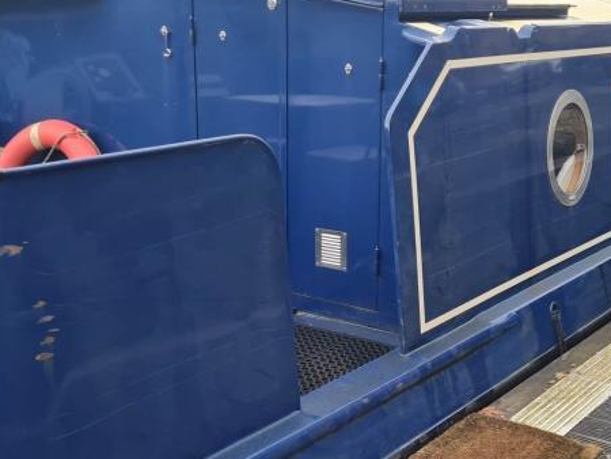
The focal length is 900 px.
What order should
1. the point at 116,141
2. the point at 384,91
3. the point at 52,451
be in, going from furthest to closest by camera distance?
the point at 116,141 > the point at 384,91 > the point at 52,451

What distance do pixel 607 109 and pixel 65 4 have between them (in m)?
3.00

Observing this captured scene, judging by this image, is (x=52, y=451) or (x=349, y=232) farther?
(x=349, y=232)

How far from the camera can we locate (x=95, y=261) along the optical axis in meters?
2.50

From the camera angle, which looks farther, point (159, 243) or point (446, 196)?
point (446, 196)

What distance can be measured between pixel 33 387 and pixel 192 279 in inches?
22.9

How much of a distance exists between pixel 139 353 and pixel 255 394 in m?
0.56

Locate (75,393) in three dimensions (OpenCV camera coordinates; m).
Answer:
(-0.64, 0.46, 2.50)

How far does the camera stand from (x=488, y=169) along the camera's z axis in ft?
13.6

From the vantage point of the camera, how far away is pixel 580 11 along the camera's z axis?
549cm

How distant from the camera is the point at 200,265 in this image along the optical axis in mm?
2784

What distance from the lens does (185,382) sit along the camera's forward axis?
2.82 m

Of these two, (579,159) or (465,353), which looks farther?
(579,159)

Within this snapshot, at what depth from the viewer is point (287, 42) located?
3763 millimetres

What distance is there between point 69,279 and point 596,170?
363cm

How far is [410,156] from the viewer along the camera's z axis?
3597 millimetres

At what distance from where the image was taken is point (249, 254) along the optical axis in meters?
2.93

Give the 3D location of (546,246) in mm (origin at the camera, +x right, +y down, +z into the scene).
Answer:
(1292, 92, 4756)

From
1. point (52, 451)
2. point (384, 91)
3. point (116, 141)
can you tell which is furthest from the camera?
point (116, 141)

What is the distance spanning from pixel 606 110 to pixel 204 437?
3.35 m

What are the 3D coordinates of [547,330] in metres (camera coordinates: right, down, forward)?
(1.29, 0.54, 4.68)

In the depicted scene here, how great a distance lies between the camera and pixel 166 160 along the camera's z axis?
2.62 m

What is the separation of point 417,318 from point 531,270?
115 centimetres
